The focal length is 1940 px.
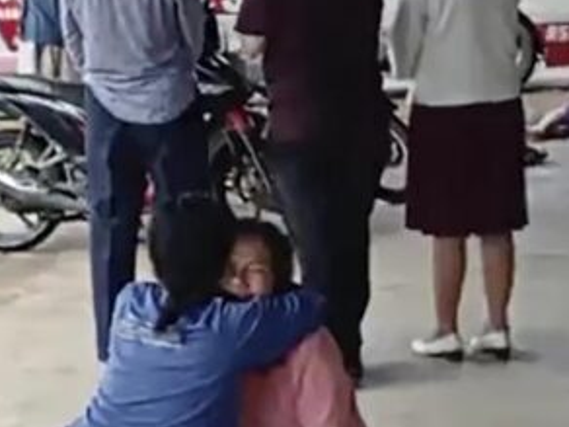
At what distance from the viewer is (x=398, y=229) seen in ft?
30.4

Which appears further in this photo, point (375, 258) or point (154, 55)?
point (375, 258)

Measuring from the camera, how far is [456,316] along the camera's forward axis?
6722mm

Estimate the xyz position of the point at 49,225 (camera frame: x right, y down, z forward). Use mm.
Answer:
(-1101, 55, 9088)

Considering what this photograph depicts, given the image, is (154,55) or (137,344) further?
(154,55)

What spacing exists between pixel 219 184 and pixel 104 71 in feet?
7.79

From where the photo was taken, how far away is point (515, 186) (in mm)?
6255

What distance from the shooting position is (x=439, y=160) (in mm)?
6259

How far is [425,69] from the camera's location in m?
6.18

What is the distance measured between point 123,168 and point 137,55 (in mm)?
380

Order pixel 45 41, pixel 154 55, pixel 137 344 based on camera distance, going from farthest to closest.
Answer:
pixel 45 41 → pixel 154 55 → pixel 137 344

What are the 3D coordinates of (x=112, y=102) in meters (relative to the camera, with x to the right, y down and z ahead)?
(-0.54, -0.35, 6.05)

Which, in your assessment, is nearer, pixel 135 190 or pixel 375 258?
pixel 135 190

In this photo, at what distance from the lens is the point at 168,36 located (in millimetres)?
6012

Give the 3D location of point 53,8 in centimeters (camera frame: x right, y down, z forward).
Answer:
(-137, -122, 1150)

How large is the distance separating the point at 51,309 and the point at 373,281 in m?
1.33

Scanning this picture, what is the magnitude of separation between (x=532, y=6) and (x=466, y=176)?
931 cm

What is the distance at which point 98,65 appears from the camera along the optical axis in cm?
605

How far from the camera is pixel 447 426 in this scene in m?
5.83

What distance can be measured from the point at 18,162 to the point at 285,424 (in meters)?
4.52

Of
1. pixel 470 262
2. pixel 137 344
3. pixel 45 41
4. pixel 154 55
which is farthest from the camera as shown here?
pixel 45 41

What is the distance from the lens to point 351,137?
5953 millimetres

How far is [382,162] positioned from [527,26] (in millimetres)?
8736
